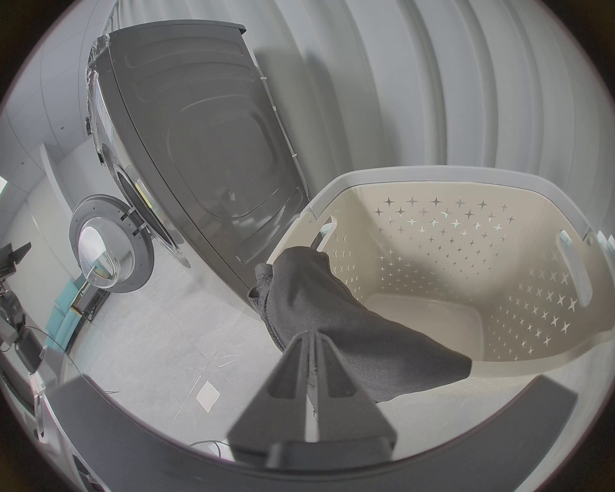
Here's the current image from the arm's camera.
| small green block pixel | Can't see any small green block |
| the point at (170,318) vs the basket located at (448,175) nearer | The basket located at (448,175) |
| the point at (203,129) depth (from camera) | 25 cm |
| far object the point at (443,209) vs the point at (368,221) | The point at (368,221) |
